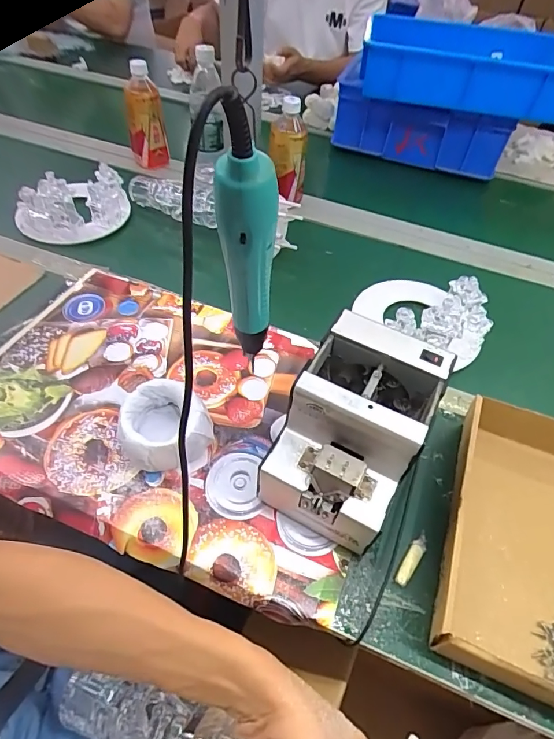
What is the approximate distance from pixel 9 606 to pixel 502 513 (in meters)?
0.479

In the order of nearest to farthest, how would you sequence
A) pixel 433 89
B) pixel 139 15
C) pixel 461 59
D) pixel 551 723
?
pixel 551 723 < pixel 461 59 < pixel 433 89 < pixel 139 15

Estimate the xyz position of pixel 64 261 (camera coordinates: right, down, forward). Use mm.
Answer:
(-344, -176, 705)

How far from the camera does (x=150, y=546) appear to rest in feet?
1.448

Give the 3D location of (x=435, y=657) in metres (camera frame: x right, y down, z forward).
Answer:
(0.144, 0.263, 0.396)

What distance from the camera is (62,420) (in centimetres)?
51.8

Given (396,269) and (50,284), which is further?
(396,269)

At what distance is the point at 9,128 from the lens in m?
0.950

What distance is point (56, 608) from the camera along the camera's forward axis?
31.4 cm

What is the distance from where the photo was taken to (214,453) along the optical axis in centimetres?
51.1

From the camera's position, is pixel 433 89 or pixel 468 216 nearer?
pixel 433 89

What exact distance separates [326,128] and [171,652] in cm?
112.7

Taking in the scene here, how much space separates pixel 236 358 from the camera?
603 millimetres

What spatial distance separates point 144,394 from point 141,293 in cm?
23.9

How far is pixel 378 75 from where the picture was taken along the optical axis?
2.857ft

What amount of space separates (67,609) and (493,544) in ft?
1.361

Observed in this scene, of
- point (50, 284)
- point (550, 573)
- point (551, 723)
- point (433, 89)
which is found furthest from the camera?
point (433, 89)

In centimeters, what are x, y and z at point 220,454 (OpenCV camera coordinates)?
(-6.7, 10.0, 51.1)

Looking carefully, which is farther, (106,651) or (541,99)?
(541,99)

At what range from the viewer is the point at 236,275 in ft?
1.056

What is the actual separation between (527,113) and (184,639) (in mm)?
1071

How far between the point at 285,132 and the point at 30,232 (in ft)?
1.533

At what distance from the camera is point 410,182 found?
1.042 metres
